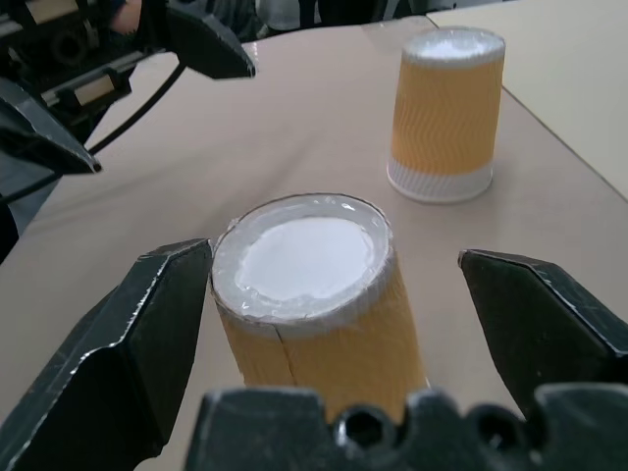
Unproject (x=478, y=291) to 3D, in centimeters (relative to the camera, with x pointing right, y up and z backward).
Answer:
(4.3, -1.4, -9.7)

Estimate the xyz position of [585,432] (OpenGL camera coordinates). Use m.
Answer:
(0.034, -0.025, -0.048)

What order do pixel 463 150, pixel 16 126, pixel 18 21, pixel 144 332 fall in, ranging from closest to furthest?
pixel 144 332, pixel 16 126, pixel 18 21, pixel 463 150

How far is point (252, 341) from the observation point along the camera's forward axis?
0.321 ft

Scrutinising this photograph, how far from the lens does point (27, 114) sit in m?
0.127

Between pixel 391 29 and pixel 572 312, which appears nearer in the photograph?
pixel 572 312

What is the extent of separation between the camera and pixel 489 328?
9.1cm

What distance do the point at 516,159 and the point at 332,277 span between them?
24.0 centimetres

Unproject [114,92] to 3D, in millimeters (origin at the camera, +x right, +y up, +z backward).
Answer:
(-98, 72, -194)

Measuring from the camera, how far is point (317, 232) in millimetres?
110

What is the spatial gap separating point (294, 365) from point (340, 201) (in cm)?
4.9

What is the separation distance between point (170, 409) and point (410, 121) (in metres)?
0.220

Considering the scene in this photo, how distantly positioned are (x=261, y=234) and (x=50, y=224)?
25.2 cm

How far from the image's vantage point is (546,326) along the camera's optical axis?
70mm

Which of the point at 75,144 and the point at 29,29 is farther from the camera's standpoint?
the point at 29,29

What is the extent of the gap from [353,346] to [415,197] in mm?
178

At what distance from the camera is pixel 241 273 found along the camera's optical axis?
0.103m

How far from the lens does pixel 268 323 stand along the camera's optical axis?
9.0cm

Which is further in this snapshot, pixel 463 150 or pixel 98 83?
pixel 463 150

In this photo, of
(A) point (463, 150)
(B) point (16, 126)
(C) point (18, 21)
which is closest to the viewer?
(B) point (16, 126)

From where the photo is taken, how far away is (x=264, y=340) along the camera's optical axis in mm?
96

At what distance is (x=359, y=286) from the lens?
0.306ft

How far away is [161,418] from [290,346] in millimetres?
36
